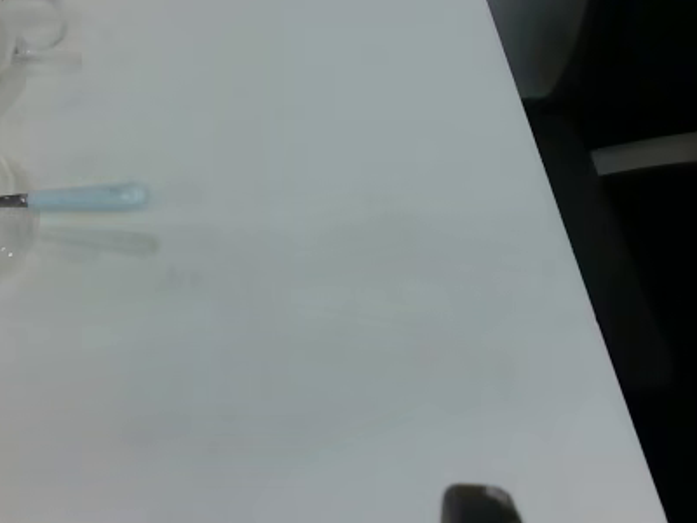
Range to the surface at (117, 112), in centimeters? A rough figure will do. About 57 centimeters
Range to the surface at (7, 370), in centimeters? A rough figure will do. About 49 centimeters
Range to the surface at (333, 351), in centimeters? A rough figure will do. About 52 centimeters
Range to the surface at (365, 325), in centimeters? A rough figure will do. About 53 centimeters
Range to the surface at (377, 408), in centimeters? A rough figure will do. About 50 centimeters
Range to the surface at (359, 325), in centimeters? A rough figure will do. About 53 centimeters
